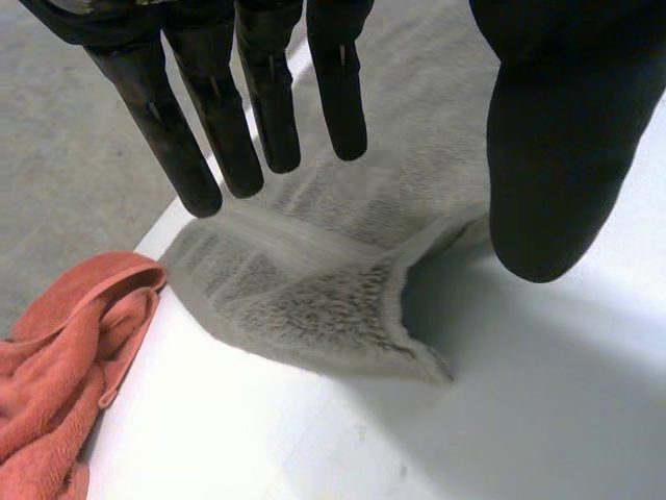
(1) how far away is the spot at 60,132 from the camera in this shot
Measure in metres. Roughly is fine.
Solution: 0.55 m
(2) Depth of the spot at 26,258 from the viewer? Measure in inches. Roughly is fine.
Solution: 22 in
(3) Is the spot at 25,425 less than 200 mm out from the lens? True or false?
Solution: false
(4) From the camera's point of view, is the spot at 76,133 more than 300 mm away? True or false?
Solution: true
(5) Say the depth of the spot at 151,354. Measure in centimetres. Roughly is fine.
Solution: 34 cm
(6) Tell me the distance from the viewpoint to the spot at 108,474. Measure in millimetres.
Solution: 277 mm
